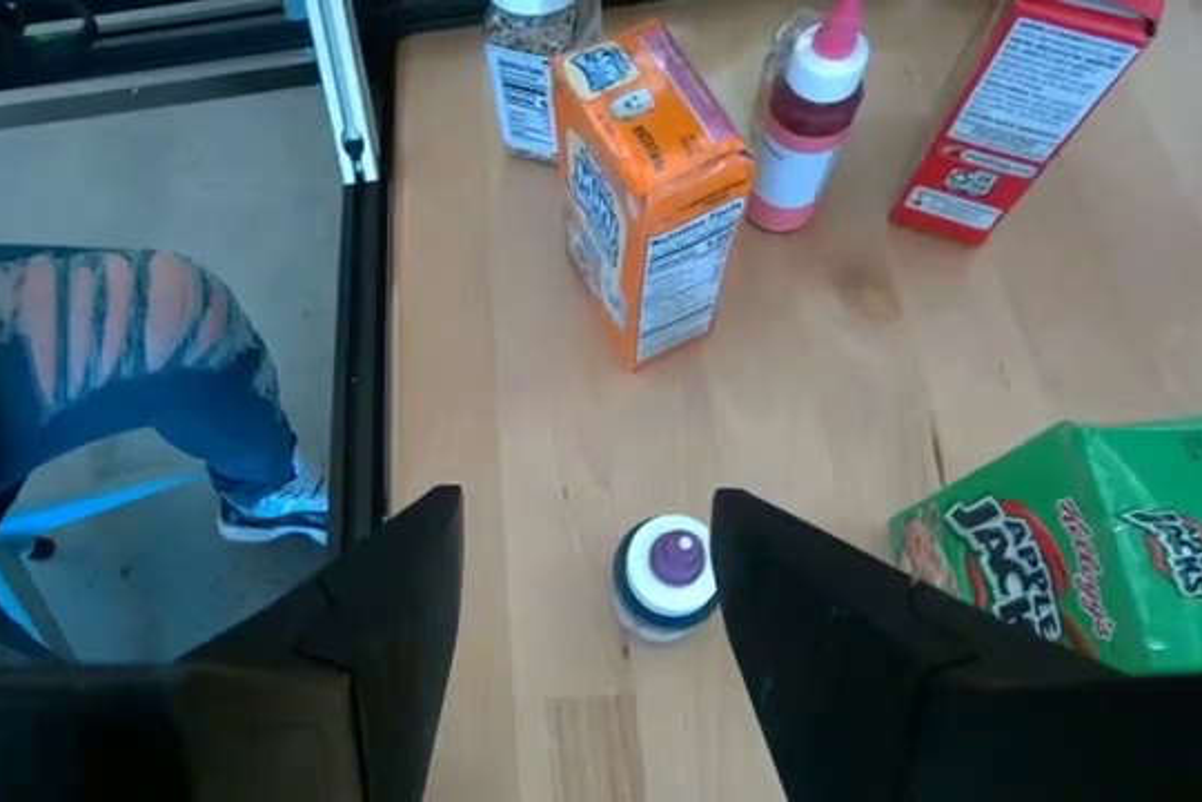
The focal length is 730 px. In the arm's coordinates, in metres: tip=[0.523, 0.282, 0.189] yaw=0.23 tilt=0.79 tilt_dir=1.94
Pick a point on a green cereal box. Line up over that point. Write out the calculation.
Green cereal box: pixel (1080, 538)
Going straight down, the gripper lands at: (623, 642)
Gap right in the picture ≈ 0.118 m
Gap up in the picture ≈ 0.014 m
Picture right, in the arm's axes = (cos(yaw), sin(yaw)) = (cos(0.23), sin(0.23)) = (0.974, 0.228)
Picture up, in the arm's axes = (-sin(yaw), cos(yaw)) = (-0.228, 0.974)
Move = gap right · picture right + gap up · picture up = 0.118 · (0.974, 0.228) + 0.014 · (-0.228, 0.974) = (0.112, 0.041) m
New position = tip + move = (0.523, 0.282) + (0.112, 0.041) = (0.635, 0.323) m
Distance to move = √(0.112² + 0.041²) = 0.119 m
Lined up to begin with (within 0.02 m)? 0.119 ≥ 0.02, so no
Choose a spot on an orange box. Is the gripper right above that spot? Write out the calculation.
Orange box: pixel (655, 163)
Going straight down, the gripper lands at: (623, 642)
Gap right in the picture ≈ 0.020 m
Gap up in the picture ≈ 0.128 m
Picture right, in the arm's axes = (cos(yaw), sin(yaw)) = (cos(0.23), sin(0.23)) = (0.974, 0.228)
Picture up, in the arm's axes = (-sin(yaw), cos(yaw)) = (-0.228, 0.974)
Move = gap right · picture right + gap up · picture up = 0.020 · (0.974, 0.228) + 0.128 · (-0.228, 0.974) = (-0.010, 0.129) m
New position = tip + move = (0.523, 0.282) + (-0.010, 0.129) = (0.513, 0.411) m
Distance to move = √((-0.010)² + 0.129²) = 0.129 m
Lined up (within 0.02 m)? 0.129 ≥ 0.02, so no
